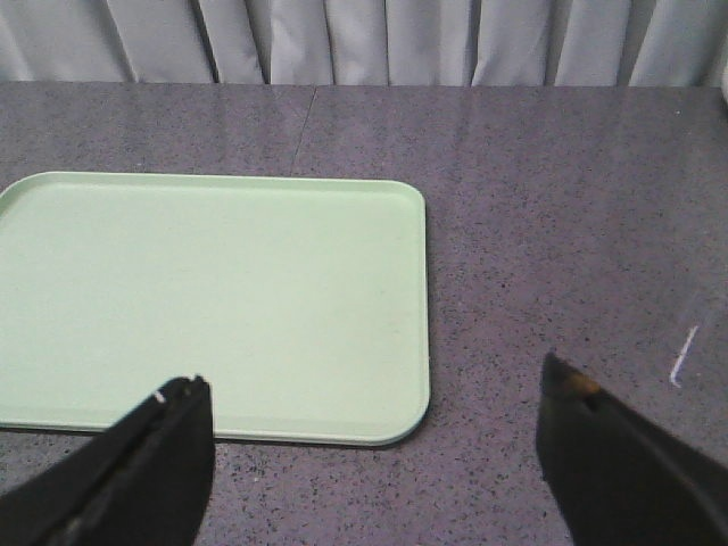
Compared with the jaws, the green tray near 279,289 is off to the left.
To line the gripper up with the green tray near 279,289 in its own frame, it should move 2.6in left and 3.8in down.
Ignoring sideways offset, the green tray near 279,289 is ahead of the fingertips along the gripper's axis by 11.3in.
